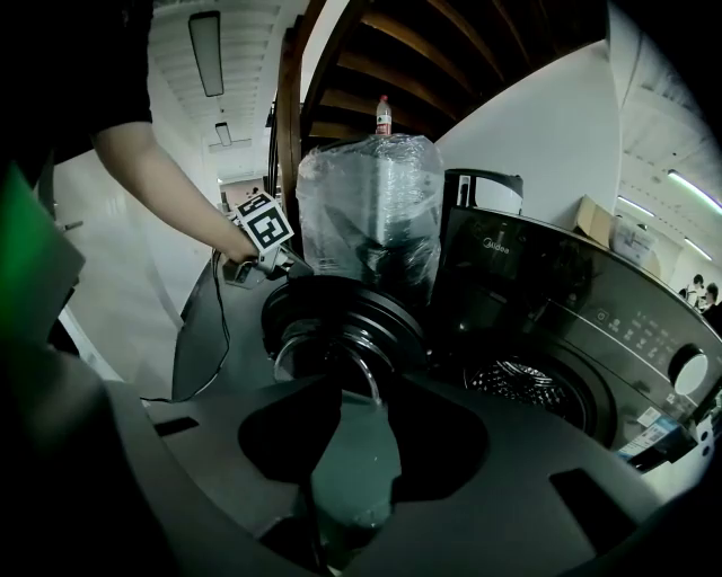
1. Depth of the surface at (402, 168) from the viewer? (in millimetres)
The camera is 505mm from the surface at (402, 168).
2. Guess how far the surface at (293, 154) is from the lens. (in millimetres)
Somewhere near 1030mm.
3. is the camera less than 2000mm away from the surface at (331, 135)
Yes
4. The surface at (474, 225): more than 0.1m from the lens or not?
Yes
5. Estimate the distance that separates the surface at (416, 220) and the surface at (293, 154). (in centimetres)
Looks like 110.7cm.
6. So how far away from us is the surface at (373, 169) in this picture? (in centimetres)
Depth: 49.1cm.
